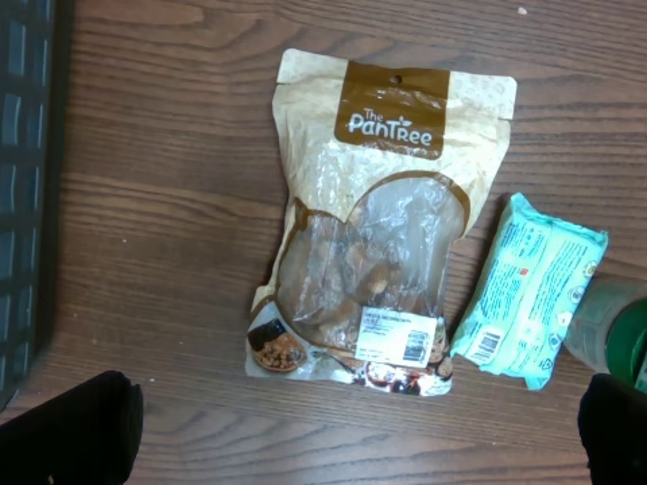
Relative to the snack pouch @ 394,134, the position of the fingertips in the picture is lower.
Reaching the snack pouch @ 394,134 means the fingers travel 3.0 centimeters right, 1.2 centimeters up and 20.9 centimeters forward.
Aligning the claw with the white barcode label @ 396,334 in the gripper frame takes 3.3 centimeters right and 10.7 centimeters down.
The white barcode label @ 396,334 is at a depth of 28.6 centimeters.
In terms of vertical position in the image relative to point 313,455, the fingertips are further up.
